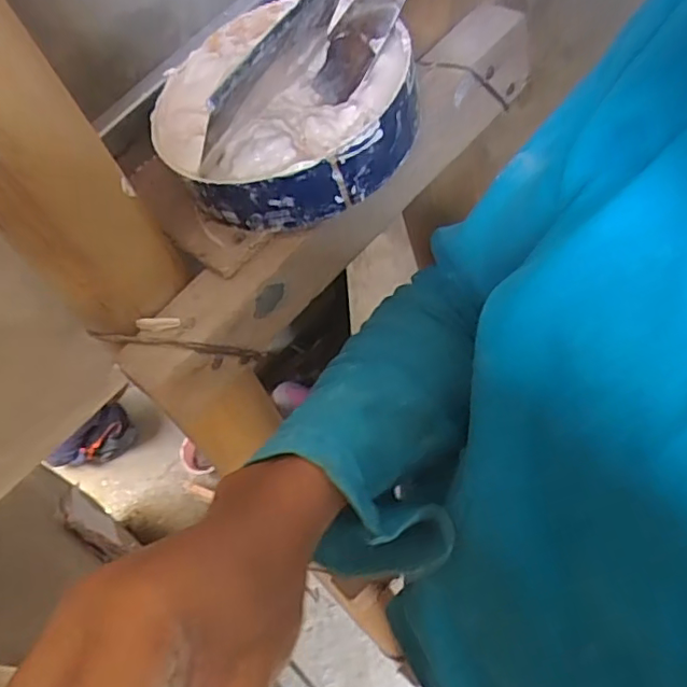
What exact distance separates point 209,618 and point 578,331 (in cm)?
16.9

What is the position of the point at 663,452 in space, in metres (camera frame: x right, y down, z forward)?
(0.111, 0.038, 0.217)

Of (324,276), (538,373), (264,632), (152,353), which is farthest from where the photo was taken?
(324,276)

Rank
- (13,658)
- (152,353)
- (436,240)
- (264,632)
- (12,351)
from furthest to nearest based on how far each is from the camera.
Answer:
(13,658), (12,351), (436,240), (152,353), (264,632)

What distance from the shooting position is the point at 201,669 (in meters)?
0.198

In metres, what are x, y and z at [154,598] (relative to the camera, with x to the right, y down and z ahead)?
(-0.056, 0.076, 0.186)

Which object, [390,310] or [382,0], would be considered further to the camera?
[390,310]

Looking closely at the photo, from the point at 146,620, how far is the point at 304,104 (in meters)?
0.266

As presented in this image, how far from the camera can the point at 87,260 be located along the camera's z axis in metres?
0.295

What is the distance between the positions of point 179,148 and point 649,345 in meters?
0.253

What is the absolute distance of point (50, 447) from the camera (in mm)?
547

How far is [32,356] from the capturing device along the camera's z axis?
18.83 inches

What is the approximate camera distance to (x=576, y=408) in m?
0.244

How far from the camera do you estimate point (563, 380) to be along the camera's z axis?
0.248 m

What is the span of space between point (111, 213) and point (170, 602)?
7.22 inches

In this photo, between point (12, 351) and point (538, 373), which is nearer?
point (538, 373)

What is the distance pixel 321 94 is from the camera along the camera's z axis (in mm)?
355

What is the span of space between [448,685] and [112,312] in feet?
1.047

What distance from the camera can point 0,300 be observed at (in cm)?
42.7

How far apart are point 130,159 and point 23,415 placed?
0.816 feet

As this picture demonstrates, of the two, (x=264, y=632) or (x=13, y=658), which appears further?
(x=13, y=658)

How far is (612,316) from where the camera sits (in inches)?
9.19

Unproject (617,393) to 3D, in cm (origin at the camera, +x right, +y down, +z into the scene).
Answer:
(10.1, 1.8, 23.0)
